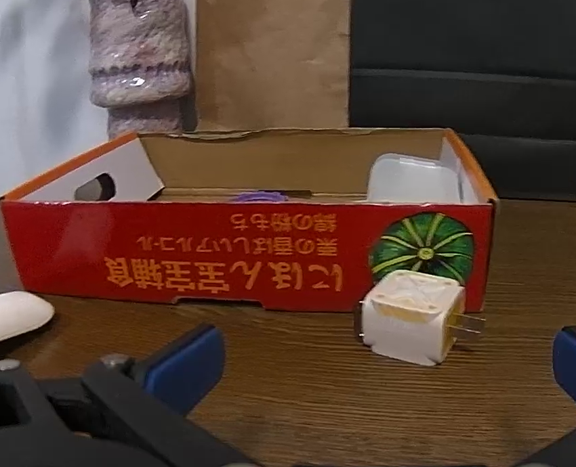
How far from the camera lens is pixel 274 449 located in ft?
0.66

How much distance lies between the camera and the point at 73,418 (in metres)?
0.08

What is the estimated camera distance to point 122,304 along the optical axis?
0.33 m

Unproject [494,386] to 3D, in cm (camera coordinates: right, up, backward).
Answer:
(9.8, -7.6, -22.4)

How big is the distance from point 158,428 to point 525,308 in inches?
10.68

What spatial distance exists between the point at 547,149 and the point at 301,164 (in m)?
0.25

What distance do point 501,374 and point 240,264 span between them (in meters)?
0.16

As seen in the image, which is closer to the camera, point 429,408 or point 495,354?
point 429,408

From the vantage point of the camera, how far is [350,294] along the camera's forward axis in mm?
294

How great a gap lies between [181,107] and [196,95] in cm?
2.5

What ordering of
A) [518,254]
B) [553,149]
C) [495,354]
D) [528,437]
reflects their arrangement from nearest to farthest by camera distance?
[528,437], [495,354], [518,254], [553,149]

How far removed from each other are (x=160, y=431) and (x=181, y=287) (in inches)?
9.76

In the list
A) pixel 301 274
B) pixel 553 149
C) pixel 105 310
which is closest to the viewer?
pixel 301 274

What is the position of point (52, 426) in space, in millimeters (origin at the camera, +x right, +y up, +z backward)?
(-38, -29, -69)

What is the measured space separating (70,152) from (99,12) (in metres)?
0.31

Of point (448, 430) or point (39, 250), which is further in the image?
point (39, 250)

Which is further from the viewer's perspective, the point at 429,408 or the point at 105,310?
the point at 105,310

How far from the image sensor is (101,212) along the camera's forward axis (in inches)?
11.82

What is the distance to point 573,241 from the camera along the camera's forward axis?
1.209 feet

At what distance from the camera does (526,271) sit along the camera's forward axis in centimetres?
33.0

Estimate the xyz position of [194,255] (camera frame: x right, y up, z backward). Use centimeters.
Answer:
(-5.7, -1.3, -30.1)

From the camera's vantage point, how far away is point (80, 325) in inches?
11.94

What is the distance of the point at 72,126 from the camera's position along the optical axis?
0.77 meters
